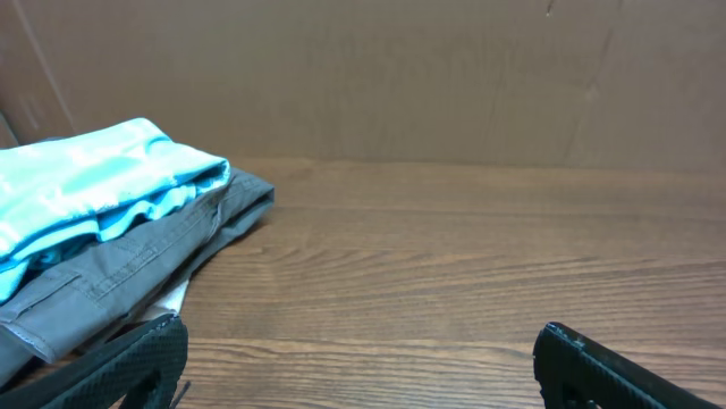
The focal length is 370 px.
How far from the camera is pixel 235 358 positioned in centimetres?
28.0

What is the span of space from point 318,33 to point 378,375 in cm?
44.3

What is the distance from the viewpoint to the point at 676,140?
60.5cm

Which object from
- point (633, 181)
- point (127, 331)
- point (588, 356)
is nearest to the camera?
point (588, 356)

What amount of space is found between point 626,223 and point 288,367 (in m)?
0.458

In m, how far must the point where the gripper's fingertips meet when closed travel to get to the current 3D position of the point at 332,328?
0.226

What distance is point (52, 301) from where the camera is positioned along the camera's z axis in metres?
0.237

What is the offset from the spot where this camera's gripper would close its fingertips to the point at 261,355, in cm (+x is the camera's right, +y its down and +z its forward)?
(-7.9, 8.1, 18.9)

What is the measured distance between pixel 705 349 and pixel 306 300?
342mm

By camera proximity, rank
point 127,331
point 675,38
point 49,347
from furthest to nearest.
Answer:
point 675,38 → point 127,331 → point 49,347

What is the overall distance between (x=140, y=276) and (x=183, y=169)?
0.109 metres

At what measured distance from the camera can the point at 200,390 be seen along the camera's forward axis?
256 mm

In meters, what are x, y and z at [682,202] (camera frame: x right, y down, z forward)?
(0.465, -0.005, 0.534)

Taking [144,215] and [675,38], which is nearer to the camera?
[144,215]

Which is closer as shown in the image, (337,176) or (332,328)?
(332,328)

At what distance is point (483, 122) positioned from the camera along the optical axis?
584 mm

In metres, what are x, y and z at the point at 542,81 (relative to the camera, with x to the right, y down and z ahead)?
(0.267, -0.187, 0.551)

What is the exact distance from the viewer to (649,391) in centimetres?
6.1

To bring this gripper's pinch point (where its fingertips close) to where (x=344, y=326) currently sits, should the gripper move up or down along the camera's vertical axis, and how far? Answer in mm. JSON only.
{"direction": "down", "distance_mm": 68}

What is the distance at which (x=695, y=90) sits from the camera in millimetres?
562

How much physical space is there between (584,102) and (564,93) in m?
0.039

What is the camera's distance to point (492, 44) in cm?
52.2

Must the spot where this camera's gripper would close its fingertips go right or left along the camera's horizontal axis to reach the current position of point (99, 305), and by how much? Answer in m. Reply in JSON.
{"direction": "left", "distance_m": 0.179}

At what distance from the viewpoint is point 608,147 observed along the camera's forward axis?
24.01 inches

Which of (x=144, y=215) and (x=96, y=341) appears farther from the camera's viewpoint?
(x=144, y=215)

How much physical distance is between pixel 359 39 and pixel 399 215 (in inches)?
10.02

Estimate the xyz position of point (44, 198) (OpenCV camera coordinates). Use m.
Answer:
(-0.246, -0.006, 0.280)
